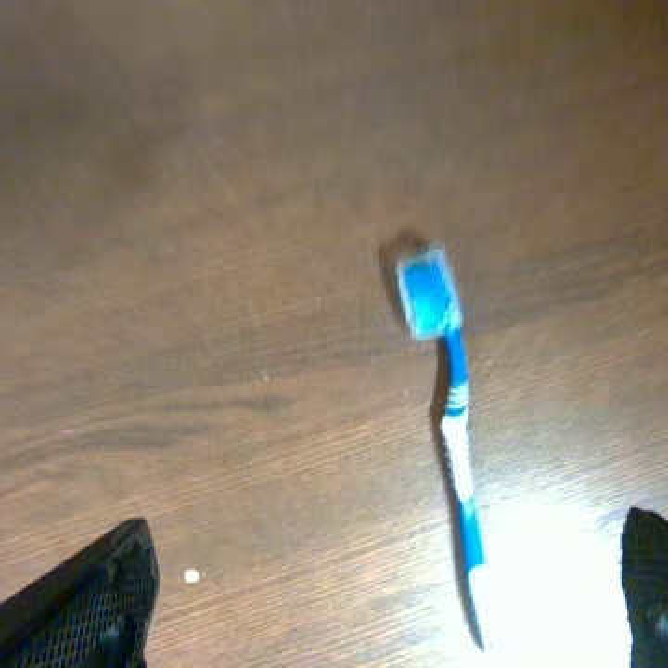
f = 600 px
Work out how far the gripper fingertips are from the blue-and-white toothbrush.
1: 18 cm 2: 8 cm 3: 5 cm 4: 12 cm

1: 18 cm

